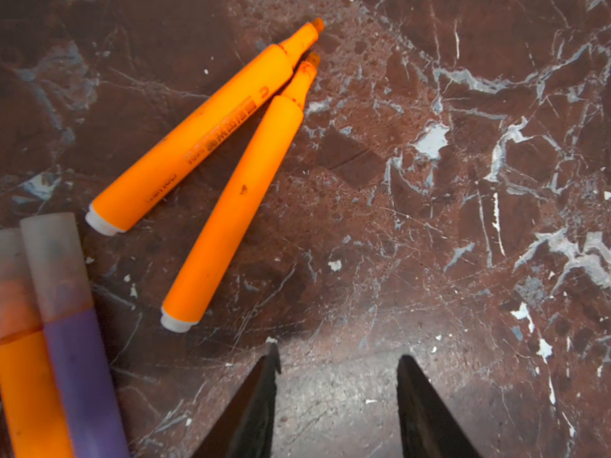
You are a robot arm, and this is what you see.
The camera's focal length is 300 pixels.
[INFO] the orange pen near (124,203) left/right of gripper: left
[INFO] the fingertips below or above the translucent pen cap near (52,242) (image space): below
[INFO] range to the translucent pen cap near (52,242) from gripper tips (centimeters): 11.1
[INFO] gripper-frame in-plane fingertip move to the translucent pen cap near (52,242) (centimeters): left: 10.3 / up: 2.5
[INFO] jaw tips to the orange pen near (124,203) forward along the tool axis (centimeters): 4.1
